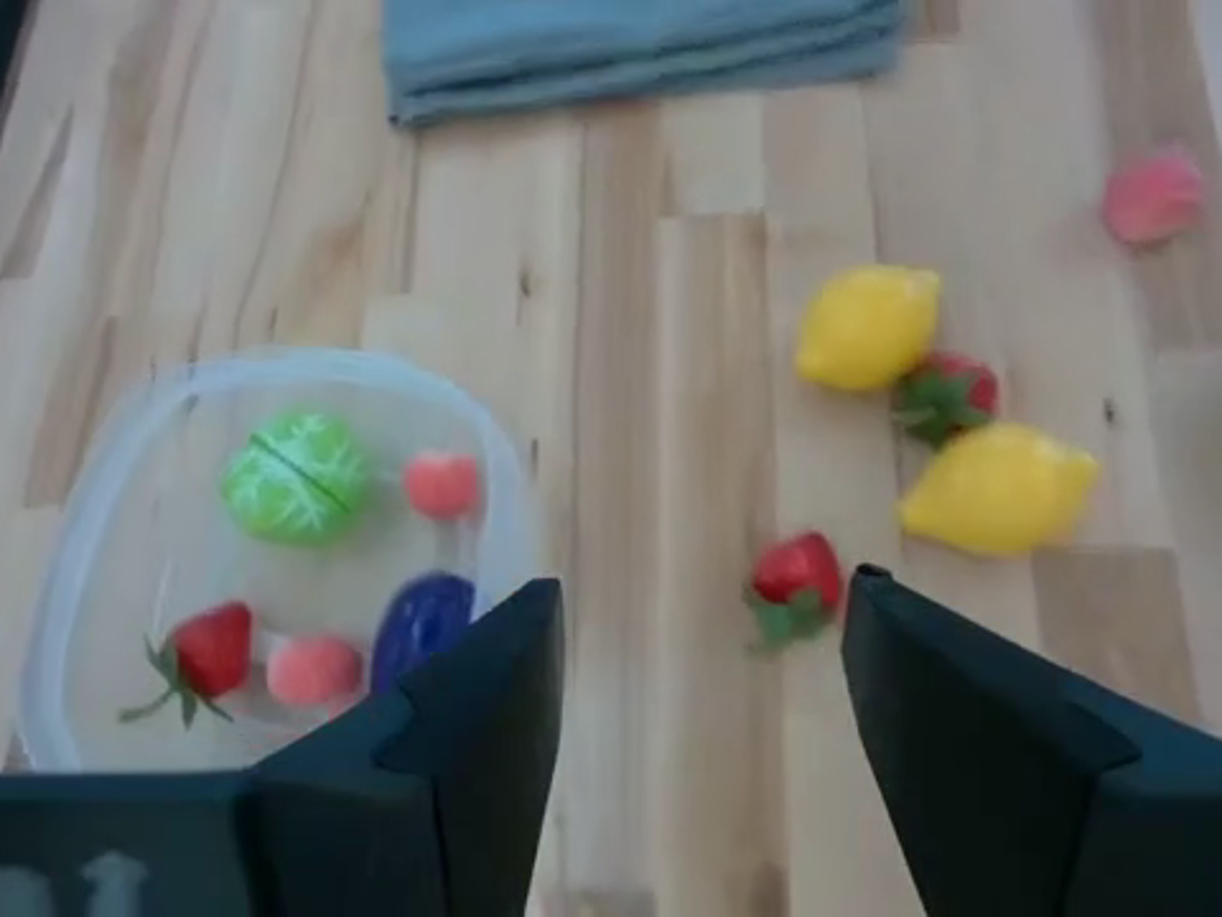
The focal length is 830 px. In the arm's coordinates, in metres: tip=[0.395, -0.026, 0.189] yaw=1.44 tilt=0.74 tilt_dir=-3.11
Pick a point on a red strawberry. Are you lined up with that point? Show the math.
Red strawberry: pixel (793, 594)
Spot straight below the gripper: (734, 725)
Error right in the image ≈ 0.022 m
Error up in the image ≈ 0.038 m
Image right, in the arm's axes = (cos(yaw), sin(yaw)) = (cos(1.44), sin(1.44)) = (0.130, 0.991)
Image up, in the arm's axes = (-sin(yaw), cos(yaw)) = (-0.991, 0.130)
Move = error right × image right + error up × image up = 0.022 × (0.130, 0.991) + 0.038 × (-0.991, 0.130) = (-0.035, 0.027) m
Target = tip + move = (0.395, -0.026) + (-0.035, 0.027) = (0.360, 0.001) m
Distance to move = √((-0.035)² + 0.027²) = 0.044 m
Lined up (within 0.02 m)? 0.044 ≥ 0.02, so no
